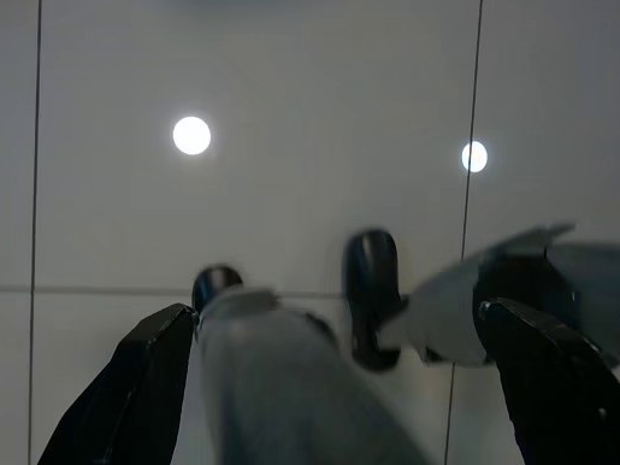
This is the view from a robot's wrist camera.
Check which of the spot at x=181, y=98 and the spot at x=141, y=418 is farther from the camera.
spot at x=181, y=98
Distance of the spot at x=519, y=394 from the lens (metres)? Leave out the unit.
0.098
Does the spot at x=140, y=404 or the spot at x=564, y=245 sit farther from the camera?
spot at x=564, y=245
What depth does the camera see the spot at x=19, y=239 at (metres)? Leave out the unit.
0.591
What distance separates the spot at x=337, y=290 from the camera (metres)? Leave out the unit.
0.671
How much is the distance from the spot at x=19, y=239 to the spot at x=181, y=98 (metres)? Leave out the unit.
0.266
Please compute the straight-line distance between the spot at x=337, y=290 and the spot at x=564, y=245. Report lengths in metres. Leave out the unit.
0.395
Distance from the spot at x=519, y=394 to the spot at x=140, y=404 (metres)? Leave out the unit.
0.072
